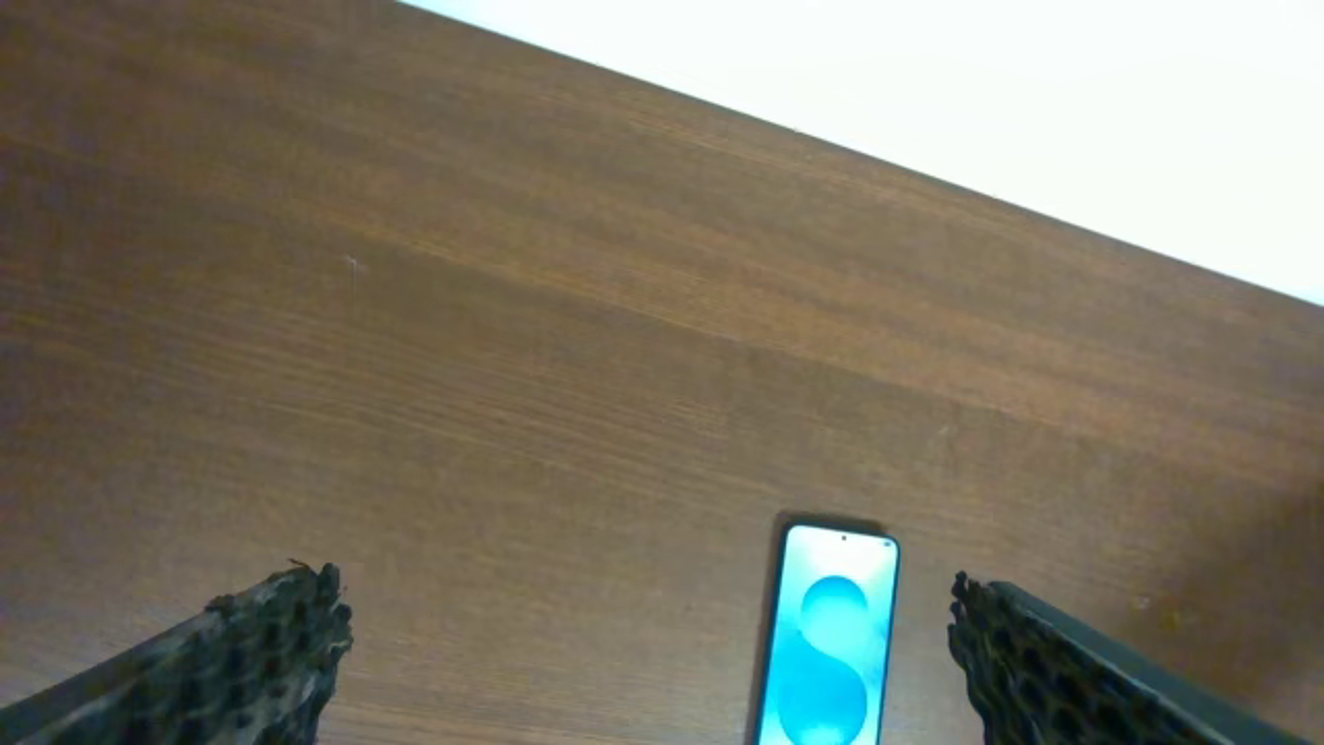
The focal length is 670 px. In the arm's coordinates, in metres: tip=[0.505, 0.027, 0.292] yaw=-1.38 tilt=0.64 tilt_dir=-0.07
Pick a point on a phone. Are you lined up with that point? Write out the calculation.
Phone: pixel (838, 561)
Where the gripper would land, going straight down: (559, 511)
Offset right in the image ≈ 0.170 m
Offset up in the image ≈ -0.029 m
Image right, in the arm's axes = (cos(yaw), sin(yaw)) = (cos(-1.38), sin(-1.38)) = (0.190, -0.982)
Image up, in the arm's axes = (-sin(yaw), cos(yaw)) = (0.982, 0.190)
Move = offset right × image right + offset up × image up = 0.170 × (0.190, -0.982) + (-0.029) × (0.982, 0.190) = (0.004, -0.172) m
Target = tip + move = (0.505, 0.027) + (0.004, -0.172) = (0.509, -0.145) m
Length of the move = √(0.004² + (-0.172)²) = 0.172 m
Lined up (within 0.02 m)? 0.172 ≥ 0.02, so no
